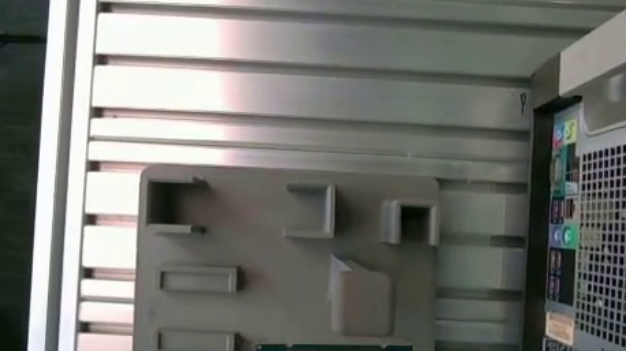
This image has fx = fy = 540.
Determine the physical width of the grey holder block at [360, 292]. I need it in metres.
0.03 m wide.
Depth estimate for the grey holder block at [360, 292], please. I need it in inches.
I'd say 10 in.
